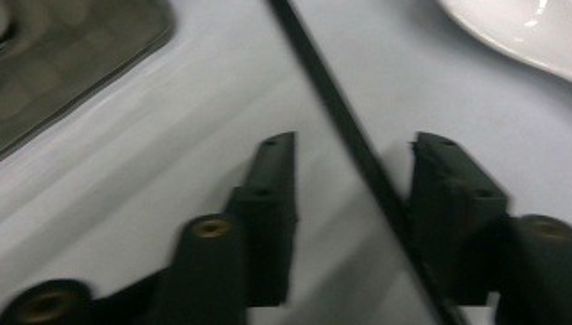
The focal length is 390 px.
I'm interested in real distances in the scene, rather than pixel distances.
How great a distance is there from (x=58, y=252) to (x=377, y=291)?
0.285ft

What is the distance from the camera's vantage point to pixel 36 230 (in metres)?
0.114

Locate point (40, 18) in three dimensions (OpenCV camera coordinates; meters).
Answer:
(-0.057, -0.033, 0.094)

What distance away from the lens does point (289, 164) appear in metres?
0.090

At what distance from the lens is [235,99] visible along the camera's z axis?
0.122m

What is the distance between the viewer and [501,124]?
113 millimetres

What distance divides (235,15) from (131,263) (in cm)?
8.4

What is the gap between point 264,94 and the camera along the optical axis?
0.122 m

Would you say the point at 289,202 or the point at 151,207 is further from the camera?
the point at 151,207

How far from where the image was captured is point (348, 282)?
4.05 inches

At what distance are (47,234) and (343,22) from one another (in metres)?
0.109

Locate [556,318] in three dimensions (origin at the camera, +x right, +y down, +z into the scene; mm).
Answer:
(36, 21, 48)

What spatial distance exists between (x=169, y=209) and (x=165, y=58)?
49 millimetres

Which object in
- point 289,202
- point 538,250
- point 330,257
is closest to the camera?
point 538,250

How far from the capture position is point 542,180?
0.107 m

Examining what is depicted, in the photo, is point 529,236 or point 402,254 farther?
point 402,254

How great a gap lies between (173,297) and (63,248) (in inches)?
2.80

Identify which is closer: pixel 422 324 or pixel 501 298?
pixel 501 298

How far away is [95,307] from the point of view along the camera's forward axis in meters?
0.060

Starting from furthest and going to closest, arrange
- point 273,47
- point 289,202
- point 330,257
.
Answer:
1. point 273,47
2. point 330,257
3. point 289,202

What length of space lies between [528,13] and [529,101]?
2.7cm

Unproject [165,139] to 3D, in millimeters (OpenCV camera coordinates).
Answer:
(-35, -7, 120)

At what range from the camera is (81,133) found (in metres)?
0.122
